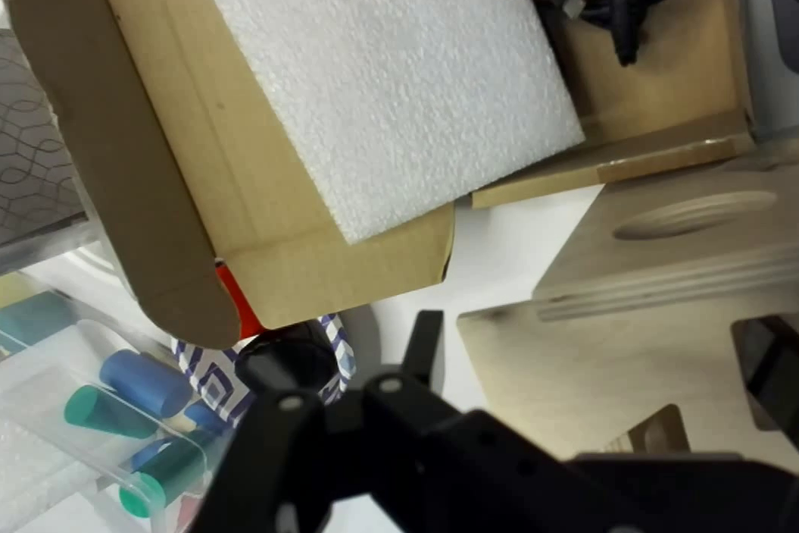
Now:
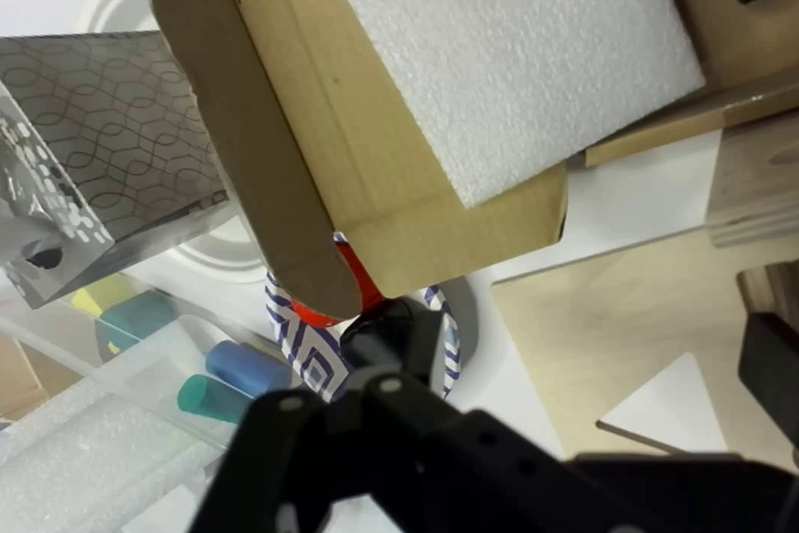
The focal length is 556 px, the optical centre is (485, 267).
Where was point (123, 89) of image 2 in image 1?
[4, 90]
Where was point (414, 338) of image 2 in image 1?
on the gripper
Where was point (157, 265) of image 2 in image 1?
[56, 266]
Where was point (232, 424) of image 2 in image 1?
[124, 438]
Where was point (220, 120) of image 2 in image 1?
[85, 141]
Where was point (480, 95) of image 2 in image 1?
[363, 134]
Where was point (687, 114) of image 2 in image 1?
[568, 167]
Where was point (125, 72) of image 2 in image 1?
[7, 72]
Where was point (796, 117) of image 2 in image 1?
[661, 182]
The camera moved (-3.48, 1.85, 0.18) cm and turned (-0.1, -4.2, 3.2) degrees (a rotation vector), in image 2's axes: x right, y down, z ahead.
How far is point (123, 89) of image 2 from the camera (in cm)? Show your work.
Match in image 1: (4, 90)
Lens distortion: small
Corrected for the turn = (4, 90) rotated by (0.1, 4.2, -3.2) degrees = (63, 124)
Disparity in x = 63 - 123 = -60 px
Pixels from centre = 63 - 485 = -422 px
Depth = (focal length * move right - pixels from centre * move ahead) / disparity = (556 * (-3.48) - (-422) * 0.18) / (-60) = (-1934.88 - (-75.96)) / (-60) = -1858.92 / (-60) = 31.0 cm
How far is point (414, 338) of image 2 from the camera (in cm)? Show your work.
Match in image 1: it moves with the camera, so can't triangulate
Estimated depth ~ 13.7 cm
